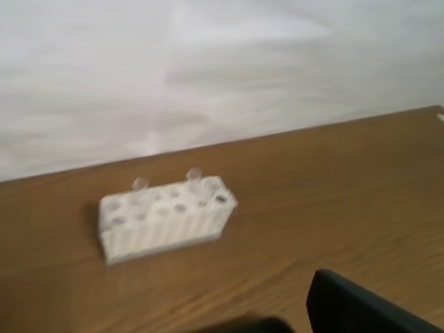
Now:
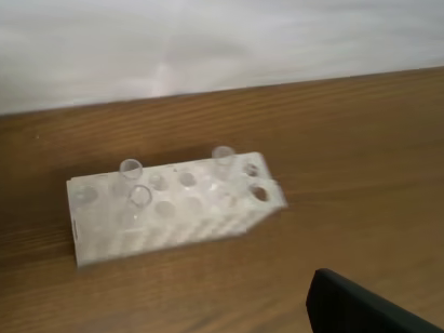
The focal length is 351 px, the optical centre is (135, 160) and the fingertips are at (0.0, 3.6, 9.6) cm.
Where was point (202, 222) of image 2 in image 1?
[187, 219]
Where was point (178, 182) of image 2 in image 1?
[170, 195]
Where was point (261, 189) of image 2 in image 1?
[223, 197]
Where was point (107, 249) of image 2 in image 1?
[128, 242]
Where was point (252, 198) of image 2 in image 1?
[217, 201]
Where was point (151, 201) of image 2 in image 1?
[154, 207]
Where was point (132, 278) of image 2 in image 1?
[145, 271]
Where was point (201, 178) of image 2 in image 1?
[183, 192]
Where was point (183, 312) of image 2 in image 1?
[182, 290]
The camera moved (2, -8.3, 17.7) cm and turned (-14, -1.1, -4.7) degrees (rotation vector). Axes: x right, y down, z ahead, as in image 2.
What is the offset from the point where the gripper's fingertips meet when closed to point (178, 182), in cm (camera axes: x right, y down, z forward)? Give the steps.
In image 1: (170, 195)
Lens distortion: small
Corrected for the turn = (170, 195) rotated by (14, 1.1, 4.7) degrees = (178, 112)
Shift in y = 112 - 182 = -70 px
Pixels from centre = 112 - 160 = -48 px
Depth = (focal length * move down - pixels from centre * move ahead) / shift = (351 * (-8.3) - (-48) * 17.7) / (-70) = (-2913.3 - (-849.6)) / (-70) = -2063.7 / (-70) = 29.5 cm
Right of the camera = (x - centre x) * depth / focal length = (178 - 135) * 29.5 / 351 = 3.6 cm
Down from the camera = (y - centre y) * depth / focal length = (182 - 160) * 29.5 / 351 = 1.8 cm
From the fingertips = (right, down, depth) - fingertips = (3.6, 1.8, 29.5) - (0.0, 3.6, 9.6) = (3.6, -1.8, 19.9) cm
Between the fingers? no
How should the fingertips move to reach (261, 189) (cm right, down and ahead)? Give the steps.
In image 1: (223, 197)
Lens distortion: small
Corrected for the turn = (223, 197) rotated by (14, 1.1, 4.7) degrees = (231, 118)
Shift in y = 118 - 189 = -71 px
Pixels from centre = 118 - 160 = -42 px
Depth = (focal length * move down - pixels from centre * move ahead) / shift = (351 * (-8.3) - (-42) * 17.7) / (-71) = (-2913.3 - (-743.4)) / (-71) = -2169.9 / (-71) = 30.6 cm
Right of the camera = (x - centre x) * depth / focal length = (261 - 135) * 30.6 / 351 = 11.0 cm
Down from the camera = (y - centre y) * depth / focal length = (189 - 160) * 30.6 / 351 = 2.5 cm
From the fingertips = (right, down, depth) - fingertips = (11.0, 2.5, 30.6) - (0.0, 3.6, 9.6) = (11.0, -1.1, 21.0) cm
Between the fingers? no
